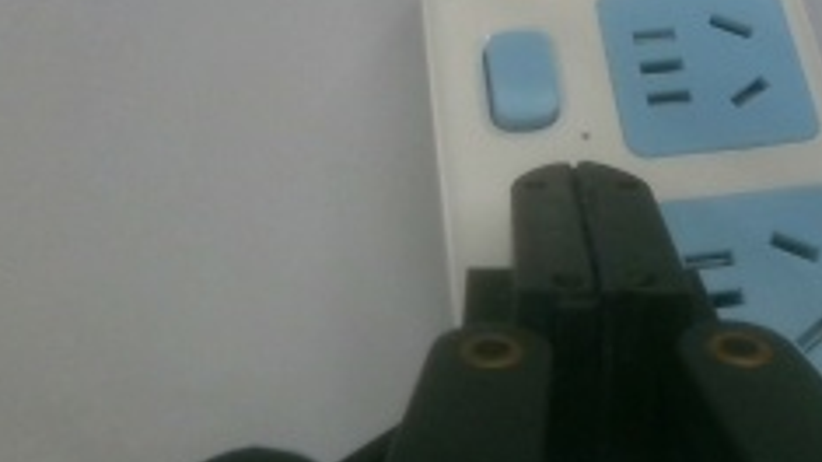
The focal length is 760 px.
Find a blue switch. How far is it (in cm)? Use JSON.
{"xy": [519, 64], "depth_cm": 13.4}
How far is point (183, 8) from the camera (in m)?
0.171
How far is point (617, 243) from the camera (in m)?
0.083
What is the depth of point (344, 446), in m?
0.137
